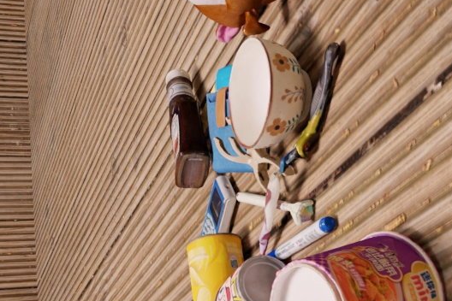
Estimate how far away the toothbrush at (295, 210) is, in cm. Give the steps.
Edge pixels: (237, 201), (314, 211)
Physical span parallel to the image plane ~ 8.7 cm
Apparent span = sqrt((314 - 237)**2 + (211 - 201)**2) = 78 px
Focal length ~ 790 px
Depth = focal length * physical span / apparent span = 790 * 8.7 / 78 = 88.1 cm
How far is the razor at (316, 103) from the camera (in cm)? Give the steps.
Edge pixels: (338, 42), (284, 173)
Physical span parallel to the image plane ~ 13.9 cm
Apparent span = sqrt((338 - 284)**2 + (173 - 42)**2) = 142 px
Depth = focal length * physical span / apparent span = 790 * 13.9 / 142 = 77.3 cm
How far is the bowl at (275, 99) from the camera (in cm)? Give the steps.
Edge pixels: (265, 39), (265, 148)
Physical span parallel to the image plane ~ 11.3 cm
Apparent span = 148 - 39 = 109 px
Depth = focal length * physical span / apparent span = 790 * 11.3 / 109 = 81.9 cm
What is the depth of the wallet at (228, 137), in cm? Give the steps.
Edge pixels: (210, 93), (234, 173)
Physical span parallel to the image plane ~ 10.1 cm
Apparent span = sqrt((234 - 210)**2 + (173 - 93)**2) = 84 px
Depth = focal length * physical span / apparent span = 790 * 10.1 / 84 = 95.0 cm
